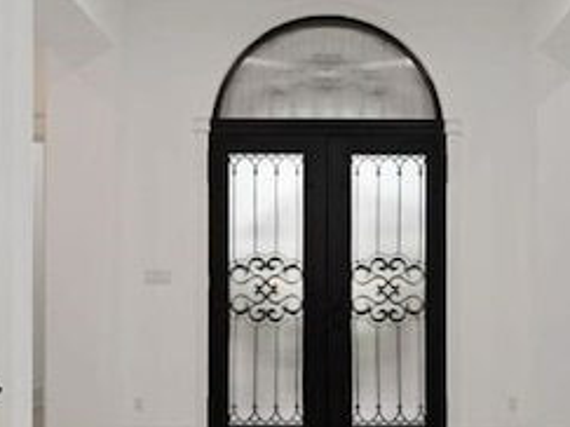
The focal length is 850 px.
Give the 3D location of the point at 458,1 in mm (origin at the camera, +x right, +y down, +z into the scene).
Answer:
(1267, -1522, 6339)

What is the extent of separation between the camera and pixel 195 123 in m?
6.41

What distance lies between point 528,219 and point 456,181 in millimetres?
597

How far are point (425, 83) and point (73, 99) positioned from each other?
256 centimetres

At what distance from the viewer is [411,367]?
248 inches

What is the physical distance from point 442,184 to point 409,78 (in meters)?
0.83

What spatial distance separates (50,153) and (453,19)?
3.09m

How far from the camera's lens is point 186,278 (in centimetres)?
628

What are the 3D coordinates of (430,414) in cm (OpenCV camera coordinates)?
(109, 150, 622)

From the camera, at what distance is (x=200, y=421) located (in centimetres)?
619

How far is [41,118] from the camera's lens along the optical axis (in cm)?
852

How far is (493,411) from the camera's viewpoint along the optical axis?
20.2 feet

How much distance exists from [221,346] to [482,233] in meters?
2.11

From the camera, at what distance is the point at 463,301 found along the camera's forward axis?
20.4 feet

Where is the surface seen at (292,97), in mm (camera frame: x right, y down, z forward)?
(61, -849, 6489)

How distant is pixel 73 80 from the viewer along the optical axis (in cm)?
621

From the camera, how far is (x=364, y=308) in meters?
6.34

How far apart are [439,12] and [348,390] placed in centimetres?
288
